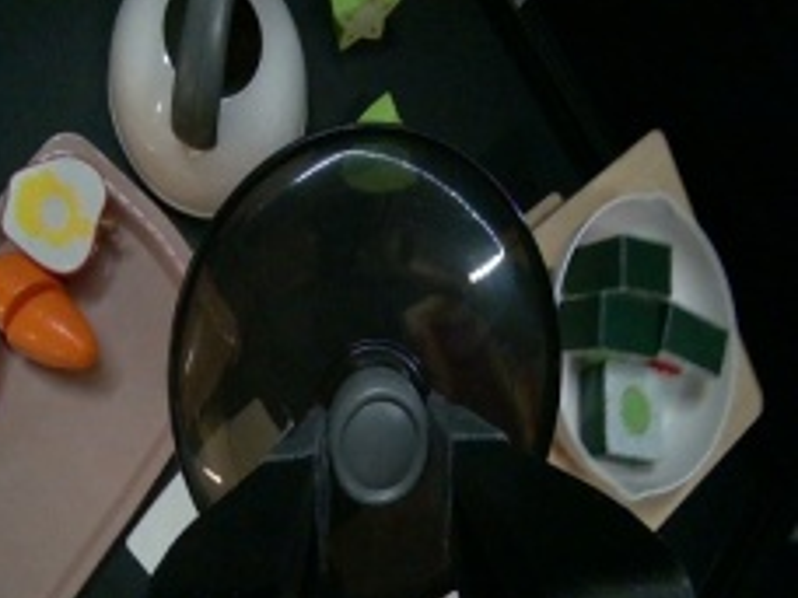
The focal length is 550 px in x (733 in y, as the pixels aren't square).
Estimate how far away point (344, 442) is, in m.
0.121
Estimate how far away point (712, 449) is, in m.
0.352
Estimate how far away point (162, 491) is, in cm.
37.5
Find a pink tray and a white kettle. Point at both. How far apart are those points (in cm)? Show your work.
Pink tray: pixel (12, 505), depth ≈ 35.6 cm
White kettle: pixel (236, 99), depth ≈ 34.4 cm
Difference across the image ≈ 24.4 cm
Depth difference = 35.6 - 34.4 = 1.2 cm
Distance = √(difference across the image² + depth difference²) = √(24.4² + 1.2²) = 24.4 cm
